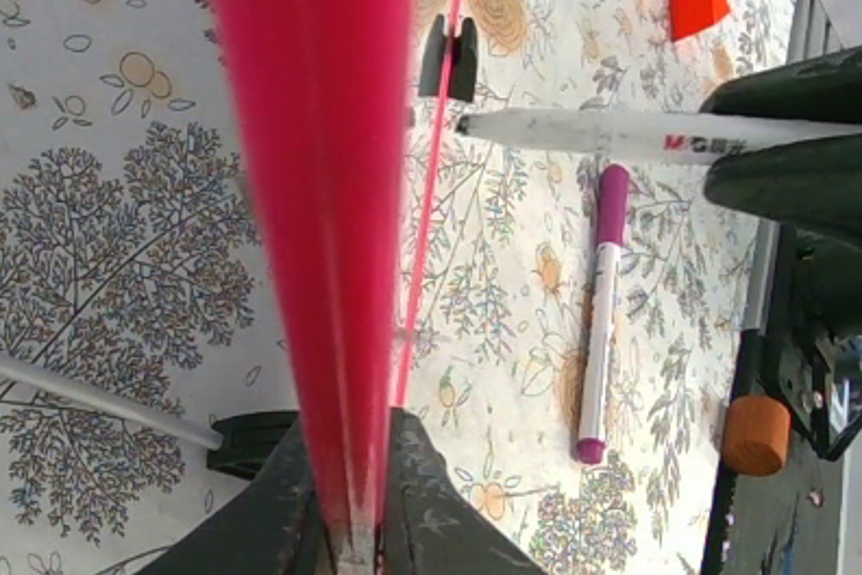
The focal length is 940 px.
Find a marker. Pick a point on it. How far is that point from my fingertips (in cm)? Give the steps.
Where the fingertips would meet: at (352, 435), depth ≈ 14.9 cm
Marker: at (621, 133), depth ≈ 18.1 cm
Ahead = object depth - fingertip depth = 18.1 - 14.9 = 3.2 cm
Right of the fingertips ≈ 5.2 cm
Down from the fingertips ≈ -5.4 cm
Total distance = sqrt(ahead^2 + right^2 + down^2) = sqrt(3.2^2 + 5.2^2 + (-5.4)^2) = 8.2 cm
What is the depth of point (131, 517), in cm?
22.7
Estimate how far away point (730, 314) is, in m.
0.51
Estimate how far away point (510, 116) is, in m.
0.19
